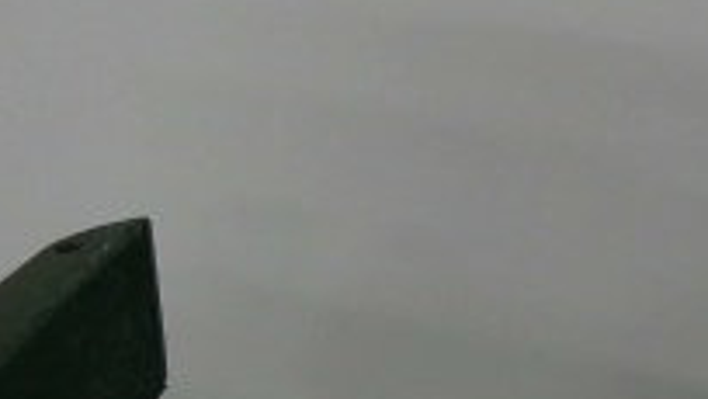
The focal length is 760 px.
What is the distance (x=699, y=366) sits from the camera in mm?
116

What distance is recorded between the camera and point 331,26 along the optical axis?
16.0 centimetres

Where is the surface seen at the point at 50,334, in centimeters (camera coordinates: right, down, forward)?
(-2.8, 1.3, 7.2)

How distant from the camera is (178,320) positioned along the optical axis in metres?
0.130

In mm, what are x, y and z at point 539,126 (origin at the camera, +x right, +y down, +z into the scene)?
(36, -14, 142)

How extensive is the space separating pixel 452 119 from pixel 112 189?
0.065m

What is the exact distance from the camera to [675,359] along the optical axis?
0.383ft

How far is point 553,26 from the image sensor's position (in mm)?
155

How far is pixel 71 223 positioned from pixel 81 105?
27 millimetres

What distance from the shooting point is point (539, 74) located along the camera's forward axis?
149 millimetres

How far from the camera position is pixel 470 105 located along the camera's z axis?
0.146 metres

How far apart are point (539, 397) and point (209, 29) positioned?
10.1cm

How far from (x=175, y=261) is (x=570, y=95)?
0.081 m

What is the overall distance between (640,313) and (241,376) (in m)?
0.066

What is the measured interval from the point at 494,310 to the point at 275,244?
0.040 metres

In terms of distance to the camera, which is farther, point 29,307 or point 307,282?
point 307,282

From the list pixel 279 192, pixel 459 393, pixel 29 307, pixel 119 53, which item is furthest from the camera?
pixel 119 53

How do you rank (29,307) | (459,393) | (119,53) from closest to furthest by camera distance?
1. (29,307)
2. (459,393)
3. (119,53)

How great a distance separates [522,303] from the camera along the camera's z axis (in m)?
0.124

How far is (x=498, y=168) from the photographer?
13.9 cm

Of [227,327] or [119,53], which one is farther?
[119,53]

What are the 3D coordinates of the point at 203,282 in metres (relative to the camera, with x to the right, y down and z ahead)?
(-0.025, 0.014, 0.133)

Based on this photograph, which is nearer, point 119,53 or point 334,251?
point 334,251
